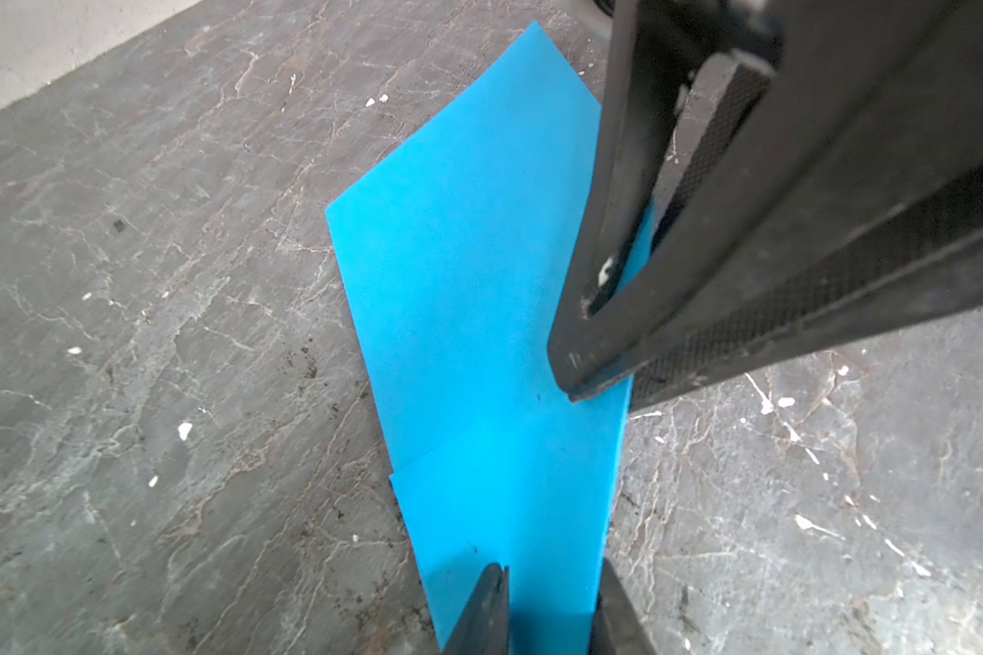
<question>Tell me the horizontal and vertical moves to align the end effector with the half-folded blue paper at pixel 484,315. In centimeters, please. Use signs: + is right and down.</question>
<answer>(-1.7, -3.5)</answer>
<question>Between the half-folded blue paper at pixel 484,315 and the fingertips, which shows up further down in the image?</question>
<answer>the fingertips</answer>
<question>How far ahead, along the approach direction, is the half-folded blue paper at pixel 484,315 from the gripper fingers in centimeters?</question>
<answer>6.3</answer>
